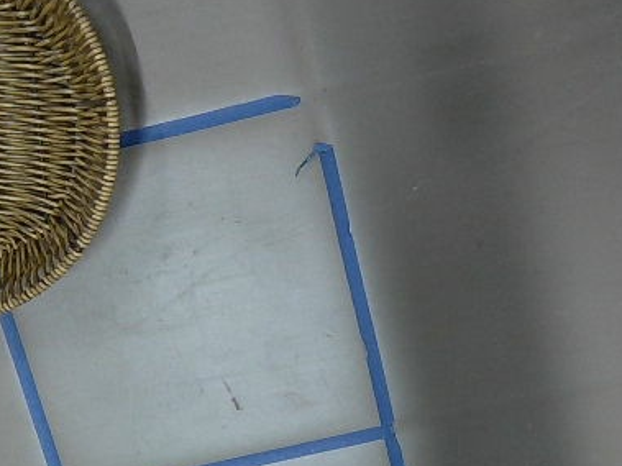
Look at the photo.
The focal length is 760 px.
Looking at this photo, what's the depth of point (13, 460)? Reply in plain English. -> Seen from the camera, point (13, 460) lies at a depth of 53.3 centimeters.
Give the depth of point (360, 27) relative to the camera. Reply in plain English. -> The picture puts point (360, 27) at a depth of 47.8 centimeters.
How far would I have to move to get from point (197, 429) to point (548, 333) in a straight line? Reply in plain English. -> The distance separating point (197, 429) and point (548, 333) is roughly 25.0 centimeters.
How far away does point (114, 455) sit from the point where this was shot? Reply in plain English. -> Point (114, 455) sits 53.1 centimeters from the camera.
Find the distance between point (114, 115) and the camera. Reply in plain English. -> Judging by eye, point (114, 115) is 45.7 centimeters from the camera.
